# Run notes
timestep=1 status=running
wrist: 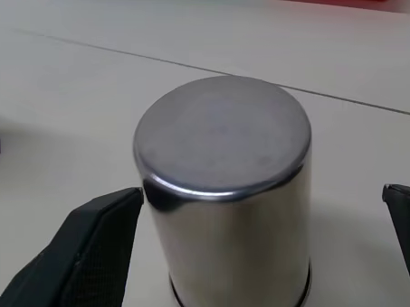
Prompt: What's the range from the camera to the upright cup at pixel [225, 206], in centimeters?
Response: 8.4 centimeters

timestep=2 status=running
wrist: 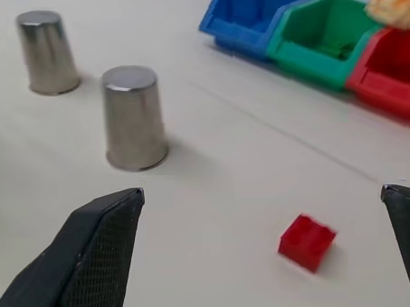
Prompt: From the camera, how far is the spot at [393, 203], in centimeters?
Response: 9.4 centimeters

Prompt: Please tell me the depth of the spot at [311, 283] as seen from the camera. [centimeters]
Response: 24.0 centimeters

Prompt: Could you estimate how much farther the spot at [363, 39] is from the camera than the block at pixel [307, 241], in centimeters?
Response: 16.5 centimeters

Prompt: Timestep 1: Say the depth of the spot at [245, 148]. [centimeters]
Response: 9.0 centimeters

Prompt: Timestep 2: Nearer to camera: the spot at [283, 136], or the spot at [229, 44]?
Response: The spot at [283, 136]

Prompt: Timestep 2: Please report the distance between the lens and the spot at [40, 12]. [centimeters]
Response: 40.1 centimeters

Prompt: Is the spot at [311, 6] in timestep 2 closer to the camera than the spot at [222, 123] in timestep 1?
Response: No

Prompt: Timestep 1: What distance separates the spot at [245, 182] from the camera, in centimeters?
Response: 8.3 centimeters

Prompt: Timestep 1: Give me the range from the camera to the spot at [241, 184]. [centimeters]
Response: 8.3 centimeters

